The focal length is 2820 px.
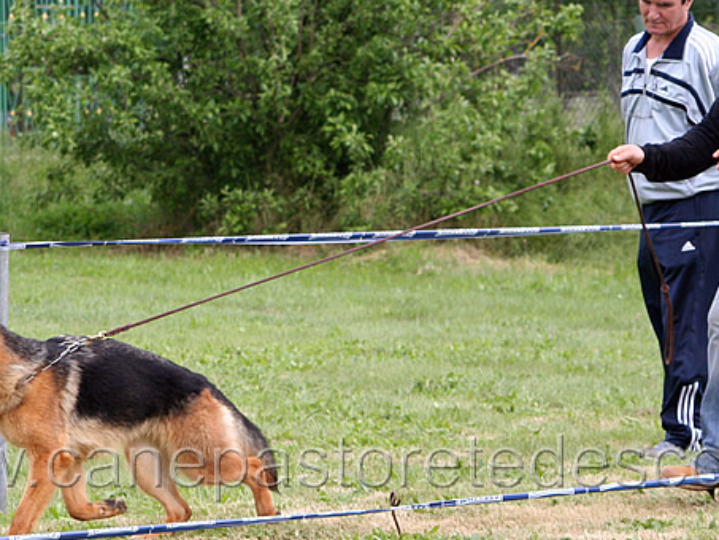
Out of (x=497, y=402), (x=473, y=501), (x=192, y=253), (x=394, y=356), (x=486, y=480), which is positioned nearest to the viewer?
(x=473, y=501)

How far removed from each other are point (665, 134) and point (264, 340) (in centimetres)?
796

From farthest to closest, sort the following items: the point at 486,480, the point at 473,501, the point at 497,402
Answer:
the point at 497,402 → the point at 486,480 → the point at 473,501

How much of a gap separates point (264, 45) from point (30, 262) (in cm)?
349

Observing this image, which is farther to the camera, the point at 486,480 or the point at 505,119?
the point at 505,119

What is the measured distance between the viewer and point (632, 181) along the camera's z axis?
40.6ft

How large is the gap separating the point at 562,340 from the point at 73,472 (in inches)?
420

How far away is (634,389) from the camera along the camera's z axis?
17352 millimetres

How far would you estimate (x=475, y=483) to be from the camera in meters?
12.6

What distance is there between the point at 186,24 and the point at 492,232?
17.8m

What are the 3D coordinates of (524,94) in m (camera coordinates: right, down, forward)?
(1.78, -1.89, 30.37)

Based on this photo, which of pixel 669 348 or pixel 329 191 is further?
pixel 329 191

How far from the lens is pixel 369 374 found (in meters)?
18.1

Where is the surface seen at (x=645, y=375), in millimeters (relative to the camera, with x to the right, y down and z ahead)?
(1864, 688, 18383)

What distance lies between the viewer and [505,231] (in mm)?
12164

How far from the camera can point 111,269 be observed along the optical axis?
27.4 m

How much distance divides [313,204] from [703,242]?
56.6ft

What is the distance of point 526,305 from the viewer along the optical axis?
24.5 m

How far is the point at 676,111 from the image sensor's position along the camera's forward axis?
42.7 ft

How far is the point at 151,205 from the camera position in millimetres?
32322

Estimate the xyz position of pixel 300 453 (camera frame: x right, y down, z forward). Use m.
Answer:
(-0.29, 0.89, 13.74)

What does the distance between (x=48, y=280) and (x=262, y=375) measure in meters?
8.43

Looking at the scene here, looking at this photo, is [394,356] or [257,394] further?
[394,356]
